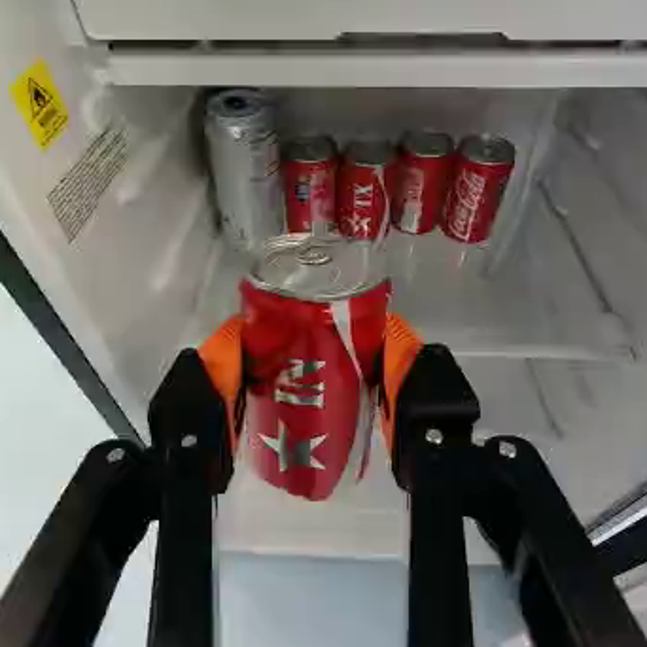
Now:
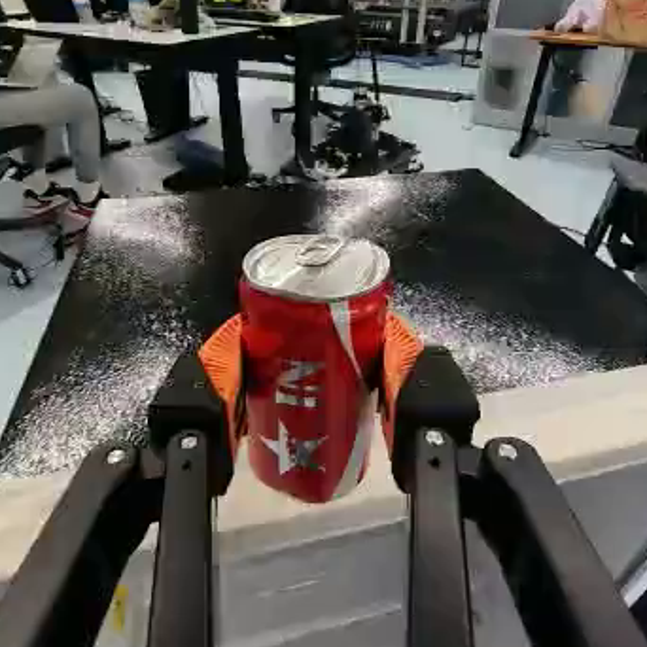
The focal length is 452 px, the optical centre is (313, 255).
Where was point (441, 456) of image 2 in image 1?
on the gripper
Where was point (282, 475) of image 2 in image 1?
moved
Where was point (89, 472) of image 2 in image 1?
on the gripper
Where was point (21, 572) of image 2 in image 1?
on the gripper
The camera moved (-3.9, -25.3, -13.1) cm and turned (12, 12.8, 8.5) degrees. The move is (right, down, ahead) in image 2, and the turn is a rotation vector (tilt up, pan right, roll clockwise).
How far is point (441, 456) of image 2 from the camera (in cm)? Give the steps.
Same point in image 1: it moves with the camera, so can't triangulate
Depth ≈ 12.1 cm
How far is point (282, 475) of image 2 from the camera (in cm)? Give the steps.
Same point in image 1: it moved, so can't triangulate
Depth ≈ 18.1 cm
